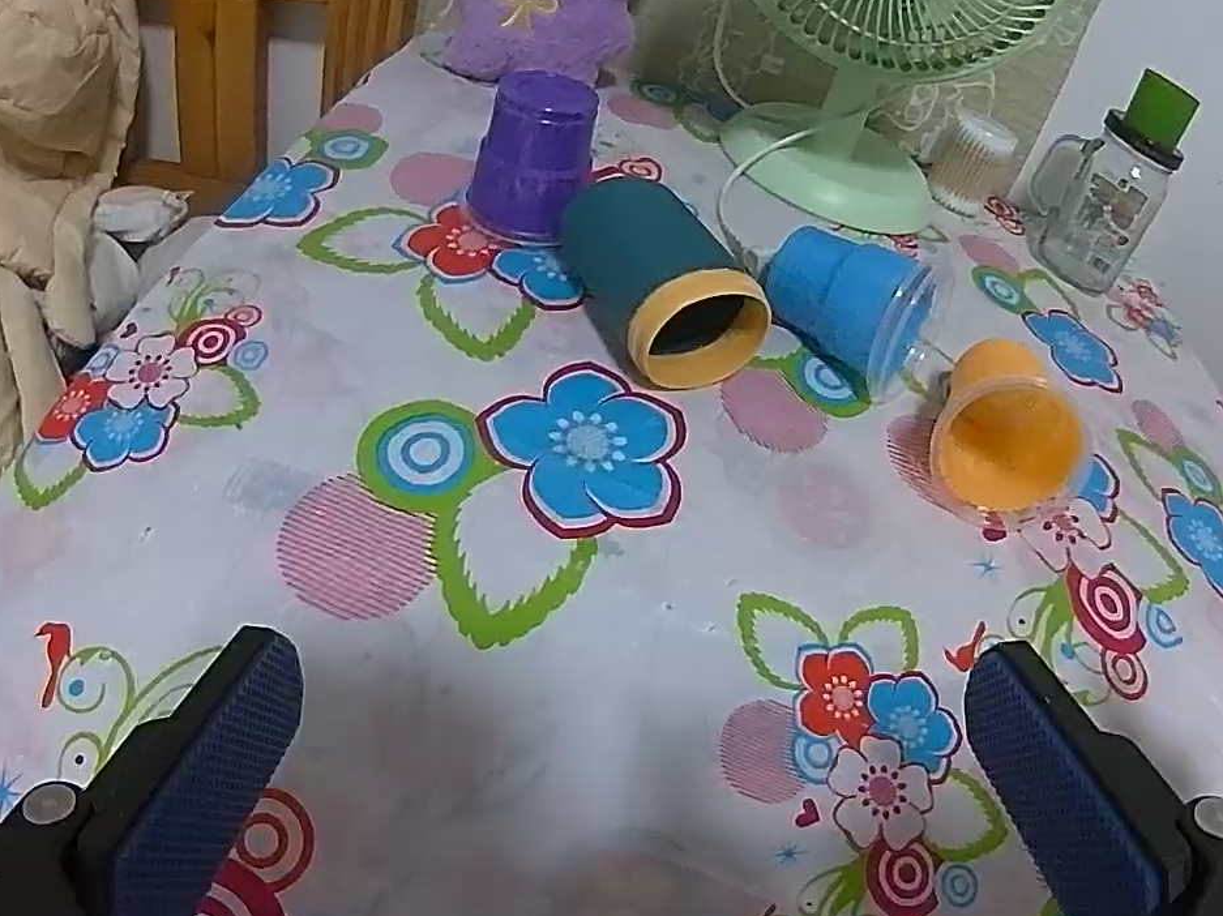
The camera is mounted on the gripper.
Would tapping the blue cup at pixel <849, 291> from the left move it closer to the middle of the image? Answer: No
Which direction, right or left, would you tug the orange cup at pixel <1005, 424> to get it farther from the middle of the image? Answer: Right
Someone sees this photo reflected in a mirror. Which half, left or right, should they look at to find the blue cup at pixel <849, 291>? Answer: Left
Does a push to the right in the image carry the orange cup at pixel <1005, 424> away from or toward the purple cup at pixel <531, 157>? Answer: Away from
